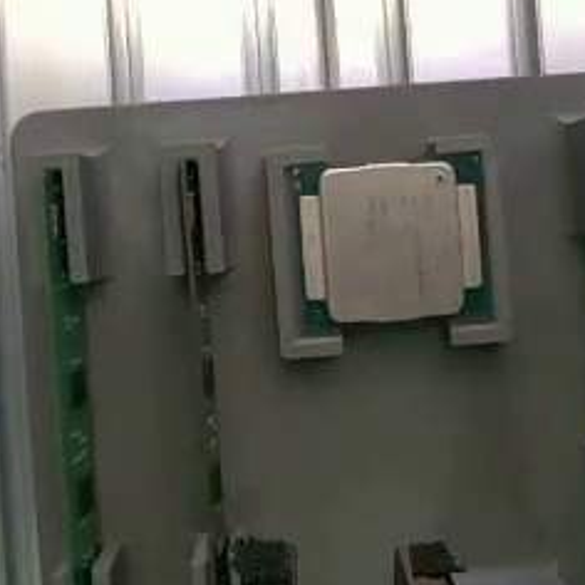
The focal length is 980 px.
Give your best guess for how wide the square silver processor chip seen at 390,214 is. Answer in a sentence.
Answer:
Side to side, the width of the square silver processor chip seen at 390,214 is about 1.5 inches.
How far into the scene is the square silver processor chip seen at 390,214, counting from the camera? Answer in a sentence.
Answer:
The camera's distance to the square silver processor chip seen at 390,214 comes out to 10.6 inches.
